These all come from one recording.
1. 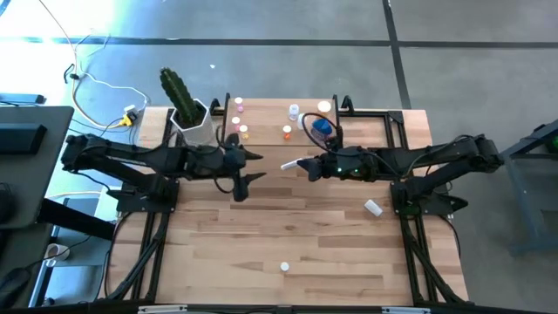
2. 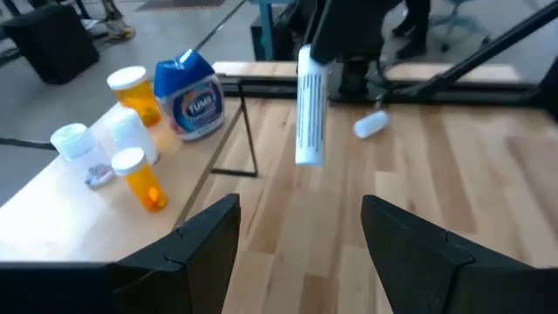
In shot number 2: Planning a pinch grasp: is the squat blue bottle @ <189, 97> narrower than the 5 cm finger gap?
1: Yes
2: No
2
